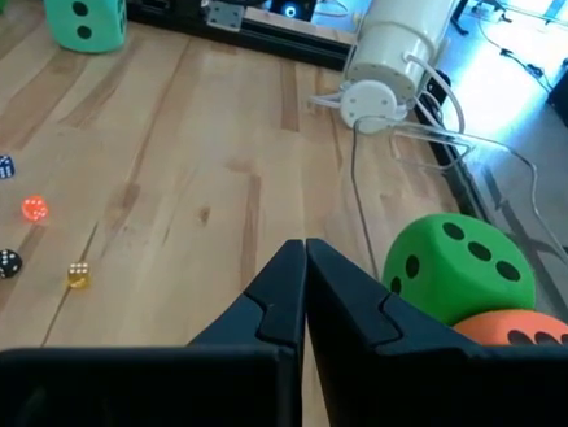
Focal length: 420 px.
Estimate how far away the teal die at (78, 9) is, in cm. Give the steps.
Actual size ≈ 8.8 cm
Opposite edges: (46, 9), (125, 9)
Size in pixels = 125 − 46 = 79 px
Distance = focal length × actual size / size in pixels = 420 × 8.8 / 79 = 46.8 cm
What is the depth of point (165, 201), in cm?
37.3
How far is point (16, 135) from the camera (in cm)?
38.8
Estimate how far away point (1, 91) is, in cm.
43.2
